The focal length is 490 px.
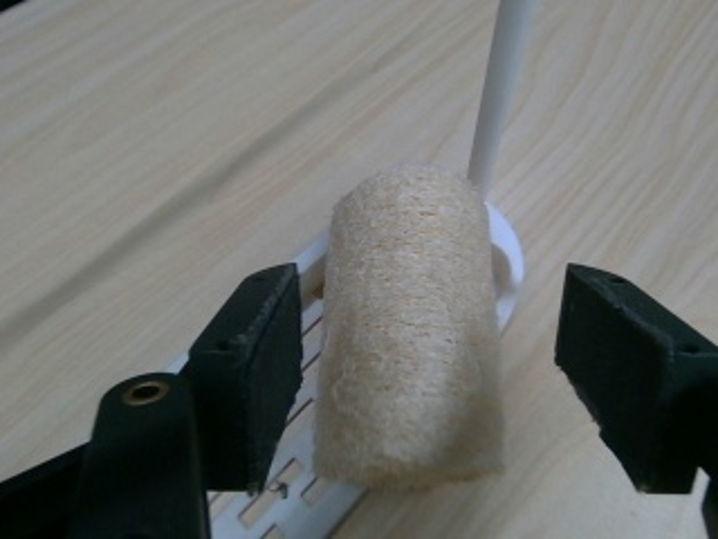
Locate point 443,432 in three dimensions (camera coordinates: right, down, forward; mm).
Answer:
(18, 34, 102)

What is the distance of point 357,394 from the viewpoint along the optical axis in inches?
4.20

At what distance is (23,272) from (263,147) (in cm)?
10.1

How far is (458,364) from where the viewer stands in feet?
0.355

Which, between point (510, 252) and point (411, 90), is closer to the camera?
point (510, 252)

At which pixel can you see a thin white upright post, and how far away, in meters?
(499, 102), 0.122 meters

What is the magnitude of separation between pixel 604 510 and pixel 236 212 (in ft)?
0.524

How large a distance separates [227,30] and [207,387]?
0.226 meters

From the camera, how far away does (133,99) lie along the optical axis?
22.5 centimetres

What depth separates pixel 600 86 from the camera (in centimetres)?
21.5

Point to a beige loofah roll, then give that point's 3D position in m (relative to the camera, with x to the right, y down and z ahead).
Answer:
(411, 326), at (0.012, 0.013, 0.110)

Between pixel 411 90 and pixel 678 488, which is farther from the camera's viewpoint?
pixel 411 90

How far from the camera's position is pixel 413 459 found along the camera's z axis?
0.099 m

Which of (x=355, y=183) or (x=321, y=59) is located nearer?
(x=355, y=183)

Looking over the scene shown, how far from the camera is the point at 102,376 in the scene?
0.539ft

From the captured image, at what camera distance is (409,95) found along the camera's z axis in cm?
21.7

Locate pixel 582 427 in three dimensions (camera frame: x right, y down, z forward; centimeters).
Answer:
(6.9, 4.9, 14.6)

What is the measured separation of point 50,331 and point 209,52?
145 millimetres

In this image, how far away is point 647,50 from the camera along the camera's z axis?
0.225 meters
